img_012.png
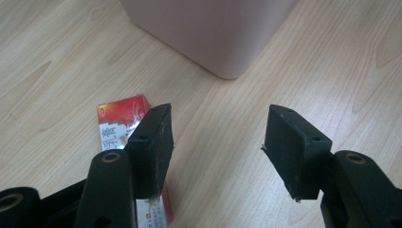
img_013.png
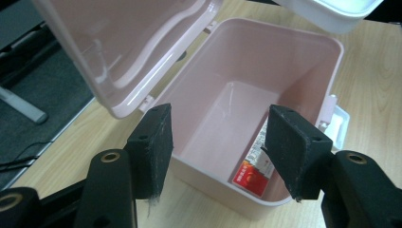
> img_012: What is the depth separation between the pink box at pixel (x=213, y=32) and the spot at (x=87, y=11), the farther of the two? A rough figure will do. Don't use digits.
Ninety-four millimetres
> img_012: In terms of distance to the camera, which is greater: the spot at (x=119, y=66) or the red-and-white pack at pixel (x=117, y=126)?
The spot at (x=119, y=66)
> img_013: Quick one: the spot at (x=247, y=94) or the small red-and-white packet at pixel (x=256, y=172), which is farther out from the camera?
The spot at (x=247, y=94)
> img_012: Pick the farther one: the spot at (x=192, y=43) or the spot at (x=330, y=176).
The spot at (x=192, y=43)
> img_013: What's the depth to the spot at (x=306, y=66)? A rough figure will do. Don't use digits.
Two hundred eighty-eight millimetres
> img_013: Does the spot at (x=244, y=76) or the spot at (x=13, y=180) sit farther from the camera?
The spot at (x=13, y=180)
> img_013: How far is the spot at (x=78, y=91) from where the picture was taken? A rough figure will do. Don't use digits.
One thousand two hundred eighty-three millimetres
